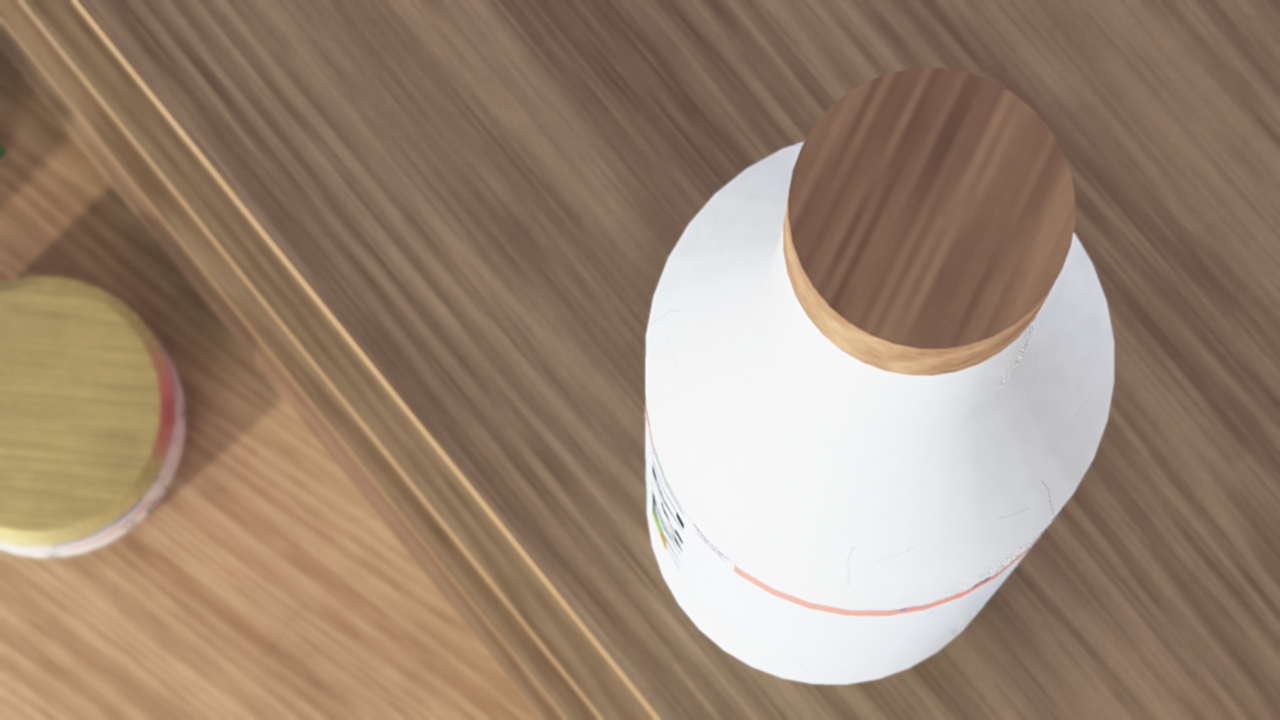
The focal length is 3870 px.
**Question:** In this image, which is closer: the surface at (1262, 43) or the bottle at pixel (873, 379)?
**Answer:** The bottle at pixel (873, 379)

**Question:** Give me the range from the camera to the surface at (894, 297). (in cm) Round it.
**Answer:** Roughly 40 cm

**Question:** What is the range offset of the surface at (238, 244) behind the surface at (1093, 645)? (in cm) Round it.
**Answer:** Roughly 21 cm

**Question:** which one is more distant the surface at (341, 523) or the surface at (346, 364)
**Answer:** The surface at (341, 523)

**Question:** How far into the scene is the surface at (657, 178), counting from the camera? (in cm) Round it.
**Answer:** Roughly 64 cm

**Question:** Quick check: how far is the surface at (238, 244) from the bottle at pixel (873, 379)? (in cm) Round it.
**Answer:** Roughly 42 cm

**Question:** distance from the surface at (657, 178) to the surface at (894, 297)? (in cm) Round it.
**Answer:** Roughly 24 cm

